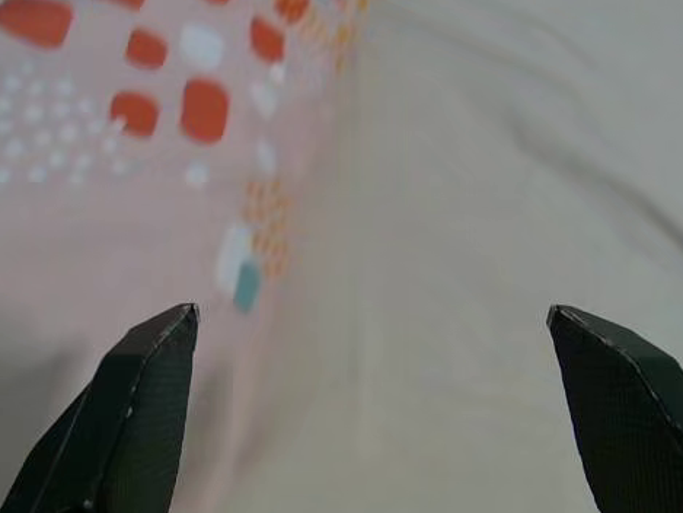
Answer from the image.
### Does the surface at x=396, y=369 appear closer to the camera than the surface at x=206, y=273 in this picture?
A: Yes B: No
B

### Does the surface at x=143, y=45 appear closer to the camera than the surface at x=44, y=319 in this picture?
A: Yes B: No
B

### Does the surface at x=667, y=252 appear closer to the camera than the surface at x=475, y=449 in this picture?
A: No B: Yes
A

